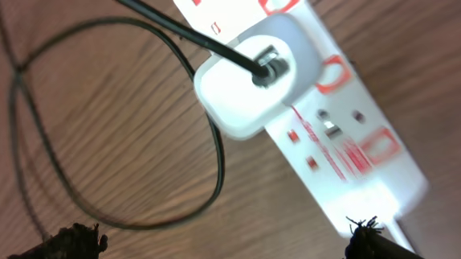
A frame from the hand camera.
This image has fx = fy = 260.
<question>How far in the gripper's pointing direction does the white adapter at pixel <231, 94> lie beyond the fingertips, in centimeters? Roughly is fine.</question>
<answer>7 cm.</answer>
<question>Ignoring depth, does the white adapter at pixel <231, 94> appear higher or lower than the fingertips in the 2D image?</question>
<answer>Higher.</answer>
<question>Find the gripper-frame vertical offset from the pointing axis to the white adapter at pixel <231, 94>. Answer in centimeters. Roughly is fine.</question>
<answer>Up by 4 cm.</answer>
